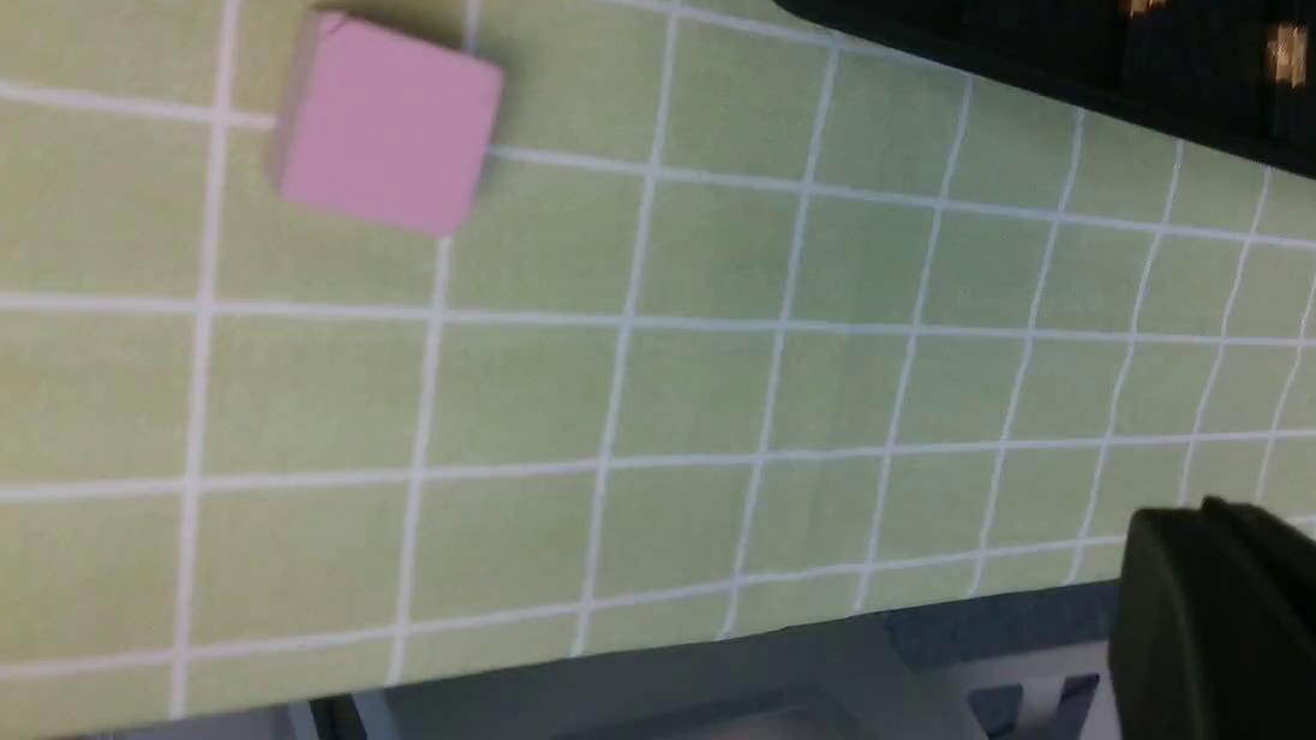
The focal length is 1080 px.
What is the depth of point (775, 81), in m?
0.29
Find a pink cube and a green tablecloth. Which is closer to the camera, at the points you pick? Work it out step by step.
Pink cube: pixel (389, 126), depth ≈ 21.1 cm
Green tablecloth: pixel (721, 391), depth ≈ 30.5 cm
Depths: 21.1 < 30.5
Closer: pink cube
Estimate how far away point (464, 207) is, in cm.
22.1
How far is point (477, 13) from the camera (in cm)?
24.7
